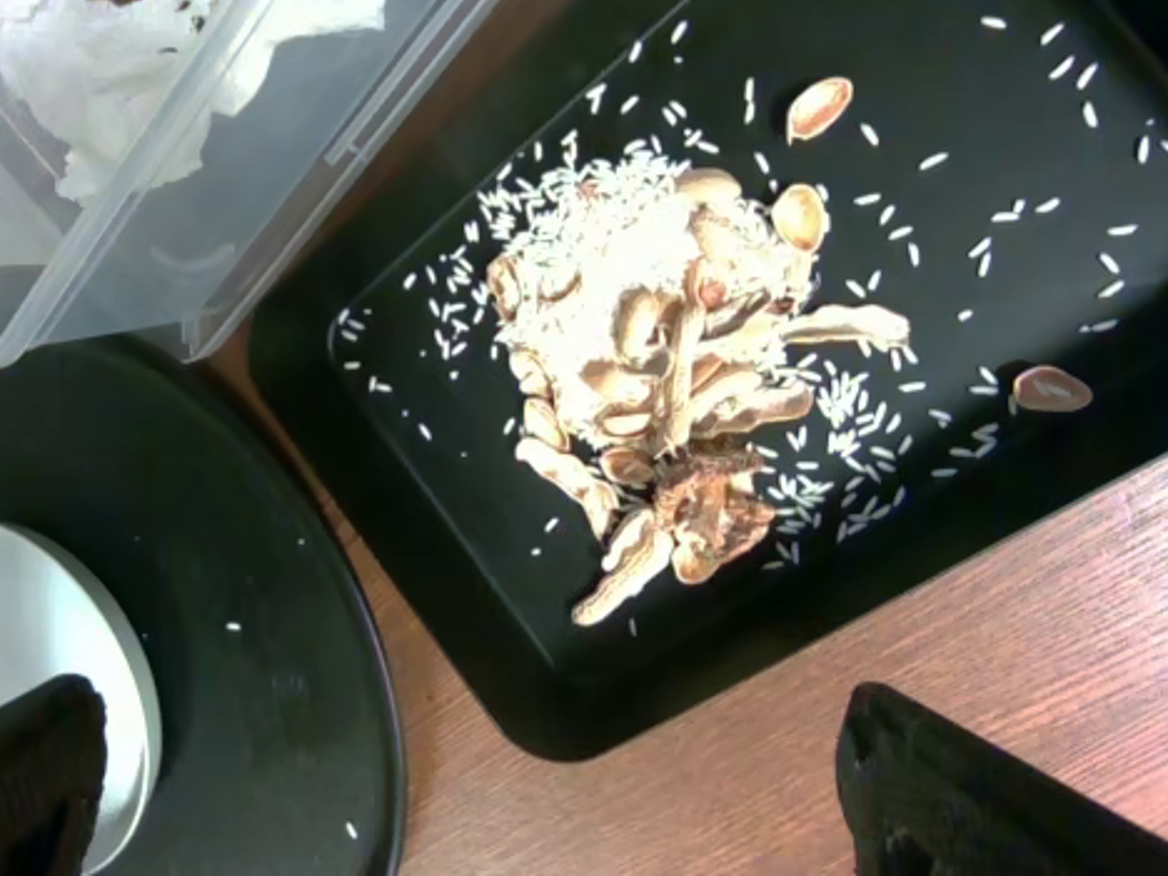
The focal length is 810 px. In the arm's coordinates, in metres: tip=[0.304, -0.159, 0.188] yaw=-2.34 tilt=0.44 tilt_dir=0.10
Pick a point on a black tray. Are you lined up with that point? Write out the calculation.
Black tray: at (450, 505)
Where the gripper would land: (656, 457)
Gap right in the image ≈ -0.077 m
Gap up in the image ≈ -0.026 m
Image right, in the arm's axes = (cos(yaw), sin(yaw)) = (cos(-2.34), sin(-2.34)) = (-0.696, -0.718)
Image up, in the arm's axes = (-sin(yaw), cos(yaw)) = (0.718, -0.696)
Move = gap right * image right + gap up * image up = -0.077 * (-0.696, -0.718) + (-0.026) * (0.718, -0.696) = (0.035, 0.073) m
Target = tip + move = (0.304, -0.159) + (0.035, 0.073) = (0.339, -0.086) m
Distance to move = sqrt(0.035^2 + 0.073^2) = 0.081 m
Lined up (within 0.02 m)? 0.081 >= 0.02, so no
